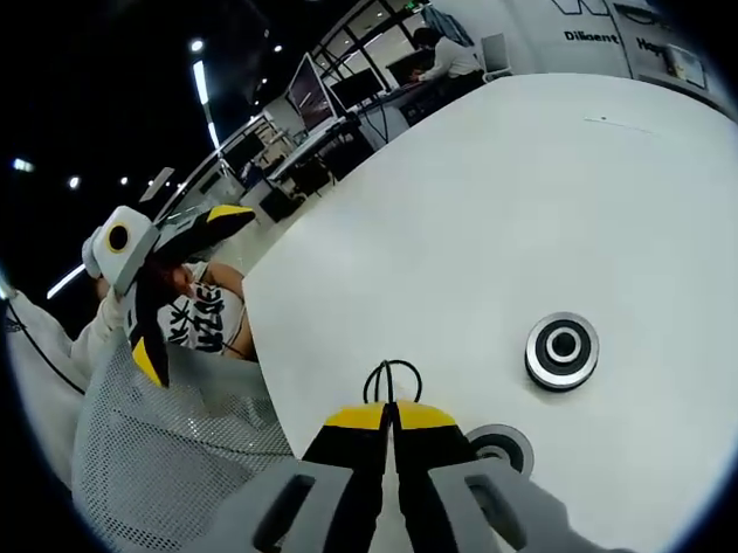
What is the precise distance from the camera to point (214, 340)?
556 millimetres

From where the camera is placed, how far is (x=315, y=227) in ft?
1.40

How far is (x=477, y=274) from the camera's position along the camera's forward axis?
175mm

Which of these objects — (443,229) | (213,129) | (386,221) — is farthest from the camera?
(213,129)

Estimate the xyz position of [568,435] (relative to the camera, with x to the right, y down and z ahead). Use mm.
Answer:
(98, 78, 73)

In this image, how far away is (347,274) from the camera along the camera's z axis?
10.63 inches

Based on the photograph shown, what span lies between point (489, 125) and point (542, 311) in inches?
15.36

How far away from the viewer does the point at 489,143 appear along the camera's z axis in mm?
305

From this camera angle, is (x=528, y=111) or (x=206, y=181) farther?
(x=206, y=181)

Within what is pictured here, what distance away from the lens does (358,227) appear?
33.3cm

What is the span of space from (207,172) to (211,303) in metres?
5.54

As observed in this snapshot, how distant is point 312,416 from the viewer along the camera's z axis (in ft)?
0.56

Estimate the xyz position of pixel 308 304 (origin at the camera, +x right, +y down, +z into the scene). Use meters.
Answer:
(-0.070, 0.032, 0.277)

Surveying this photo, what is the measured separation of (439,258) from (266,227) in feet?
13.17

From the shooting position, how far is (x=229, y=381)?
0.704 feet

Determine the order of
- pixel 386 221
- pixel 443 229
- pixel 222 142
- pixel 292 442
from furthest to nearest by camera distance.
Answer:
pixel 222 142 → pixel 386 221 → pixel 443 229 → pixel 292 442

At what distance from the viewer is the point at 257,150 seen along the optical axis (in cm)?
306.8

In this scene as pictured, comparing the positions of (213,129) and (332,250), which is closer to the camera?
(332,250)

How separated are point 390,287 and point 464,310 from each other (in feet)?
0.25

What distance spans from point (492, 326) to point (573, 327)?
0.06 m

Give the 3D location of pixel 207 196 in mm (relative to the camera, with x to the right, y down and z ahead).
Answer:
(-3658, -1817, 4542)

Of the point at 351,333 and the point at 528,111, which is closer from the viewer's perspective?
the point at 351,333

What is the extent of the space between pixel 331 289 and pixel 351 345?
0.283 feet
